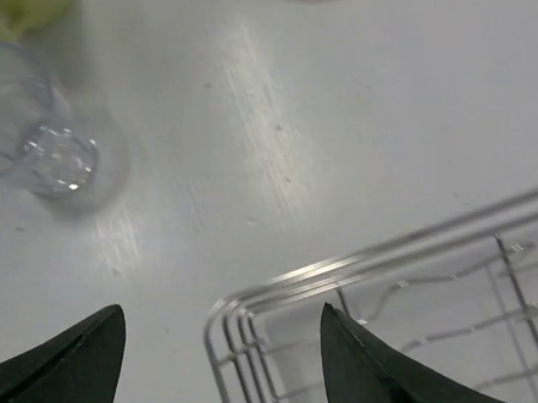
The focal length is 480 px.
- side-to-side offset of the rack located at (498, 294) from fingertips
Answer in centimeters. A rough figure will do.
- Right by 18cm.
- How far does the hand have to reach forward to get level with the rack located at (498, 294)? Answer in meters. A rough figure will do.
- 0.11m.
